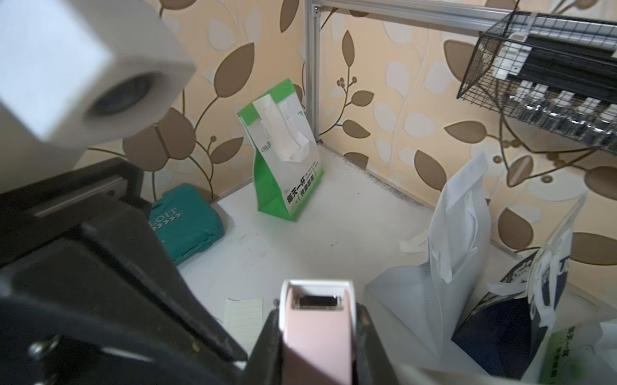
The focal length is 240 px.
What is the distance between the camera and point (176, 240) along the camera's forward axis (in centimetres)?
53.6

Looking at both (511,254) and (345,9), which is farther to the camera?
(345,9)

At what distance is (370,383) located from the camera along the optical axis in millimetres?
57

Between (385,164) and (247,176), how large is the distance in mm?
448

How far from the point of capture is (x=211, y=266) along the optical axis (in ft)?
1.817

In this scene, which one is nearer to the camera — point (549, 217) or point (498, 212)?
point (549, 217)

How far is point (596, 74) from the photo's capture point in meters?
0.271

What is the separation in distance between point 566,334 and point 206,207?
707mm

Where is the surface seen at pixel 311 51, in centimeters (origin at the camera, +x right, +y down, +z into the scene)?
(1.1, -40.2, 73.4)

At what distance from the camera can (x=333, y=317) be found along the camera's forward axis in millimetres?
75

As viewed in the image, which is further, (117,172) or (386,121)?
(386,121)

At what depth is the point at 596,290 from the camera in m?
0.496

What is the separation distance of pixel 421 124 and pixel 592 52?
13.48 inches

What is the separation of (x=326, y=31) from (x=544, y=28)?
0.489 meters

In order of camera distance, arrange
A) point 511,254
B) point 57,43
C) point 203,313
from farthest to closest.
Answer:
1. point 511,254
2. point 203,313
3. point 57,43

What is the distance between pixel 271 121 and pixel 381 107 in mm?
316

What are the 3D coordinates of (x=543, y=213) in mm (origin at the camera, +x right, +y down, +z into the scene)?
(493, 40, 505)

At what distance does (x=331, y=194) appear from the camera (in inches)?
27.98

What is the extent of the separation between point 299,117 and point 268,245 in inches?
12.02

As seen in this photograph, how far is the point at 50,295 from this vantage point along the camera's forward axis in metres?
0.079

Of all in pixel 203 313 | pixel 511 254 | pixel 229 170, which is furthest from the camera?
pixel 229 170

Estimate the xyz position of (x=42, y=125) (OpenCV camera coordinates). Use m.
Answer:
(-0.062, -0.015, 0.058)

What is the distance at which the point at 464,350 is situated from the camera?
1.386 feet
